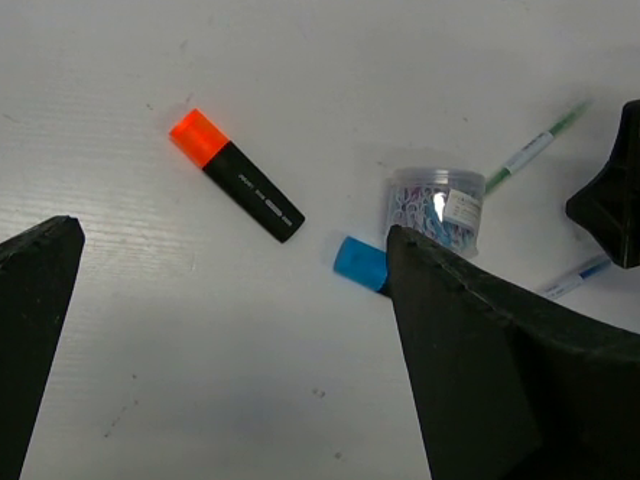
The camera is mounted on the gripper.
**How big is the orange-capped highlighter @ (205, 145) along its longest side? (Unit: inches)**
4.0

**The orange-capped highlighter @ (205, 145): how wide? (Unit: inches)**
1.0

